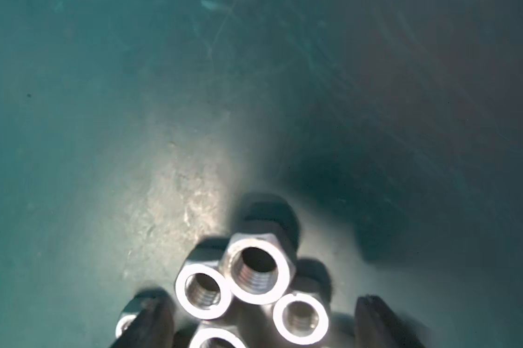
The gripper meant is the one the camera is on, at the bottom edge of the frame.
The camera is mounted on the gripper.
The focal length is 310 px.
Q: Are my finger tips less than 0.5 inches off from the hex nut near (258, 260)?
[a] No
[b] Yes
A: a
